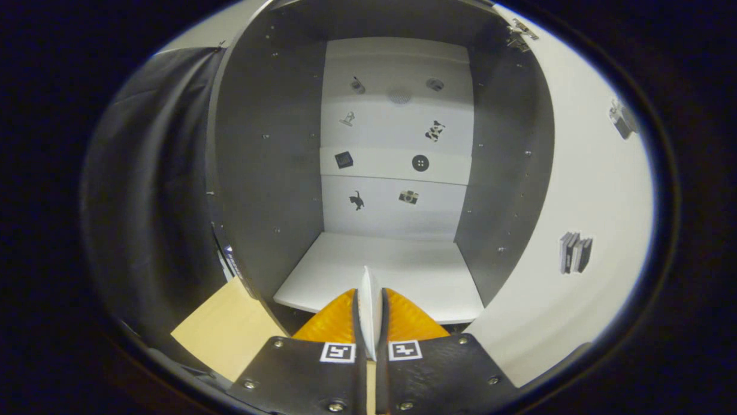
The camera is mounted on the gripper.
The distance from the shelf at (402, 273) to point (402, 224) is 18 centimetres.
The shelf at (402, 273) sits 32 centimetres from the camera.
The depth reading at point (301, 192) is 37 centimetres.
